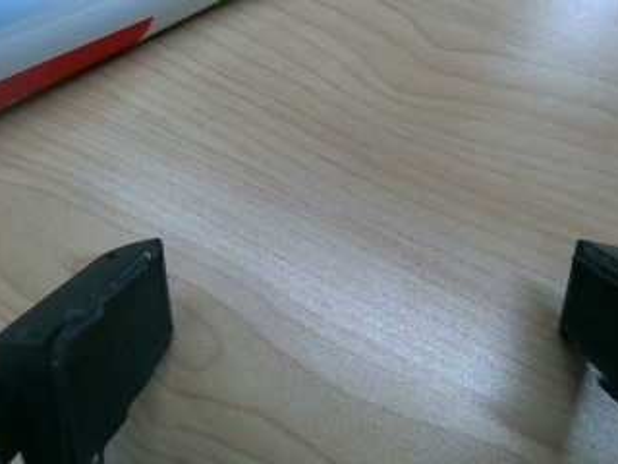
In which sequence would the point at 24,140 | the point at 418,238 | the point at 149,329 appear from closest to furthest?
the point at 149,329
the point at 418,238
the point at 24,140

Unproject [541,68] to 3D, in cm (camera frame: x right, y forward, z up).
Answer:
(7.7, 13.4, 5.4)

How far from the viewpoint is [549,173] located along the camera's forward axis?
116mm

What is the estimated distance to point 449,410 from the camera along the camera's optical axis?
90mm

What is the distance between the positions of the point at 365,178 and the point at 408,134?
0.068 feet

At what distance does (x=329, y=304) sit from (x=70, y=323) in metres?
0.06

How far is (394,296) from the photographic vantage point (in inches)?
4.00

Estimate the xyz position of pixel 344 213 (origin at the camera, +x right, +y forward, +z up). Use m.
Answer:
(0.010, 0.113, 0.005)

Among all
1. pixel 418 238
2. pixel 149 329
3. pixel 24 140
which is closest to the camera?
pixel 149 329

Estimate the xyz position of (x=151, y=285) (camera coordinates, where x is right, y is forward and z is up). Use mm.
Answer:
(-29, 78, -10)

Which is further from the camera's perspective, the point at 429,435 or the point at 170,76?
the point at 170,76

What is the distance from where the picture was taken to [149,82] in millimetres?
138

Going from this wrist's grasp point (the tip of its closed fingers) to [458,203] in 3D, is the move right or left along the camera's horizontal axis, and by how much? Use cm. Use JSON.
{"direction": "right", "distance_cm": 2.7}

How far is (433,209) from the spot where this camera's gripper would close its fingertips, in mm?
23

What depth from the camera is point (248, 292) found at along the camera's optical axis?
0.10 m

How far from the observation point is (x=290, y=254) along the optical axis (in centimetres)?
10.8

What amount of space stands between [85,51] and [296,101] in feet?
0.22

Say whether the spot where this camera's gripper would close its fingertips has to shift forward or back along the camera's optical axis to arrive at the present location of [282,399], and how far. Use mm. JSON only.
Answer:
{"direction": "back", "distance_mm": 19}

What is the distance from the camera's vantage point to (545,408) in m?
0.09

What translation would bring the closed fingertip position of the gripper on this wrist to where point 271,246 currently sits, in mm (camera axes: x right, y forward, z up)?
(-24, -3, 3)

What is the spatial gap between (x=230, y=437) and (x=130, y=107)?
0.10 metres

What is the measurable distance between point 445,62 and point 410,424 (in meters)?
0.11

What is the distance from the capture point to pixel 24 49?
120 millimetres

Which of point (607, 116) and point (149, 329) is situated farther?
point (607, 116)

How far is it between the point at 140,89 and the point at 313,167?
6.4 cm

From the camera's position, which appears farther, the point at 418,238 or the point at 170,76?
the point at 170,76

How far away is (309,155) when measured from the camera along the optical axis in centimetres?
12.2
